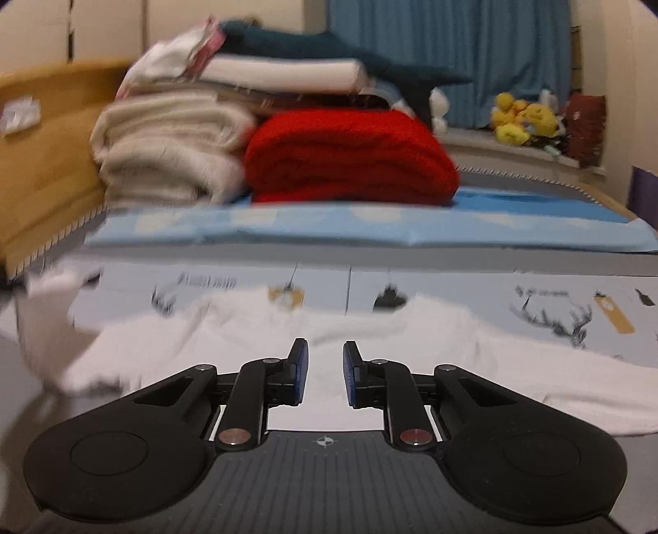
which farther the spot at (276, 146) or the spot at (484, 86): The spot at (484, 86)
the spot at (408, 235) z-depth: 64 cm
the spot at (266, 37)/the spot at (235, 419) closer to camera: The spot at (235, 419)
